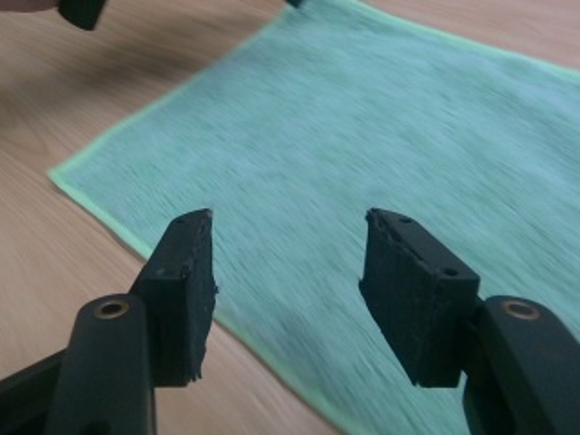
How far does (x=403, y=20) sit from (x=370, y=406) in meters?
0.276

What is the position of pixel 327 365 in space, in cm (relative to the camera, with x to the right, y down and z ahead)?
(1.3, 5.3, 14.2)

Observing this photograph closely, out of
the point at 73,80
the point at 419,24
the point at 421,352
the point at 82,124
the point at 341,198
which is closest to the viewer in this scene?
the point at 421,352

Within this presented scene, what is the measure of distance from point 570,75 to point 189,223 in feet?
0.872

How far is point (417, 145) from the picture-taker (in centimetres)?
21.4

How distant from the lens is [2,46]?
0.966 feet

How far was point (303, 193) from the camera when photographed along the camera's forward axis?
0.635 feet

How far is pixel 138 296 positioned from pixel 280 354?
0.085 metres

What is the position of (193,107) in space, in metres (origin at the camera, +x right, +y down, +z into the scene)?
(-0.060, -0.068, 0.239)

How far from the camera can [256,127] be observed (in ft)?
0.739

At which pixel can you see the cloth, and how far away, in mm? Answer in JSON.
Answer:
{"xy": [417, 116], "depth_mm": 229}

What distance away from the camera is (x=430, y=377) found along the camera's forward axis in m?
0.078

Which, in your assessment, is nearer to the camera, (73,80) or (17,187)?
(17,187)

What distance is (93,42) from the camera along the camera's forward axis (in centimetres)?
29.3

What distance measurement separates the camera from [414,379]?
0.080m

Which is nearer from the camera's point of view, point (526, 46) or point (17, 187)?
point (17, 187)

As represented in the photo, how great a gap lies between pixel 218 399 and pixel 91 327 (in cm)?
8.5

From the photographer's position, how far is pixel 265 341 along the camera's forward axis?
0.146 m
